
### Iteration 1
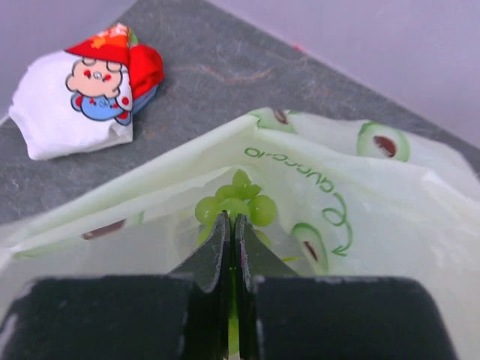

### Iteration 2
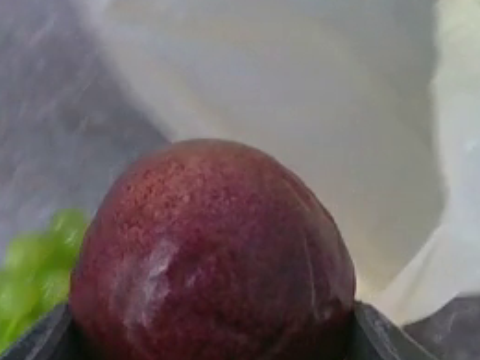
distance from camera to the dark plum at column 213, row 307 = 121 mm
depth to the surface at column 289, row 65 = 399 mm
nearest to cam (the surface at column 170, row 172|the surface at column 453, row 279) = The surface at column 170, row 172
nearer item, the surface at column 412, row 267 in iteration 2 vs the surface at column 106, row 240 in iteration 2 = The surface at column 106, row 240 in iteration 2
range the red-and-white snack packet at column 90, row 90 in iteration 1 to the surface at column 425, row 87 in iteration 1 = 482 mm
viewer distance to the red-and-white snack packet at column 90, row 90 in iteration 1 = 459 mm
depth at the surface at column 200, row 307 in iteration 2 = 121 mm
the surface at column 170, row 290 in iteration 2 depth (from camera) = 121 mm
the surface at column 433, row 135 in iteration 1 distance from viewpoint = 396 mm
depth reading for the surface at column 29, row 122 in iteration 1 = 460 mm
